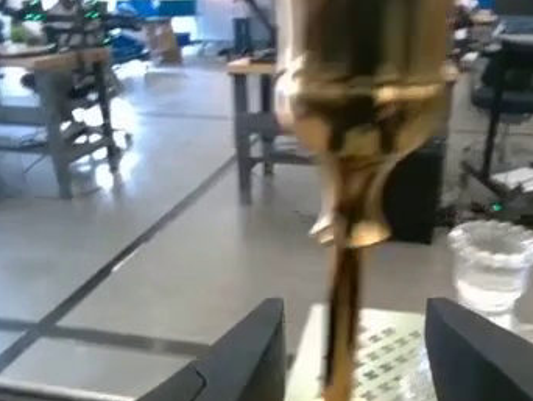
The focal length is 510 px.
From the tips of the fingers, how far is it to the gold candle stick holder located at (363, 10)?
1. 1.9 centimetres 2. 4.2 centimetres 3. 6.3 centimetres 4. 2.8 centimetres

3

